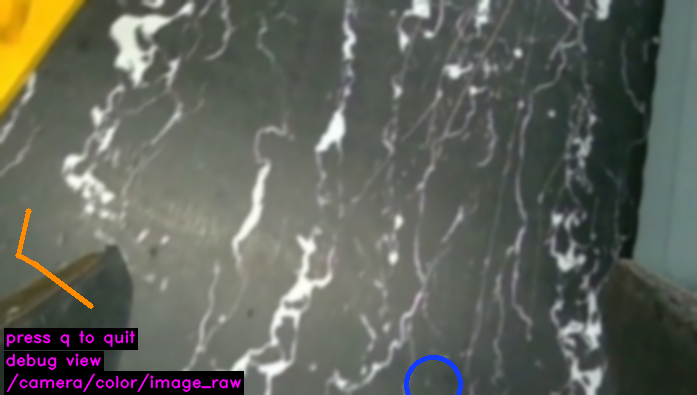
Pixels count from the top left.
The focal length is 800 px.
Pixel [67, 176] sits 16.3 inches from the camera.
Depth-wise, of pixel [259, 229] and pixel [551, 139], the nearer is pixel [259, 229].
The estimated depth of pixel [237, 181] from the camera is 17.9 inches.
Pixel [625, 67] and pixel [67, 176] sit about 15.9 inches from each other.
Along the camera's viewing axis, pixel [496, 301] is 20.5 inches out.
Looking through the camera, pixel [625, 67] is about 23.3 inches away.
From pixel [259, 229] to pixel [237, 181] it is 1.2 inches.
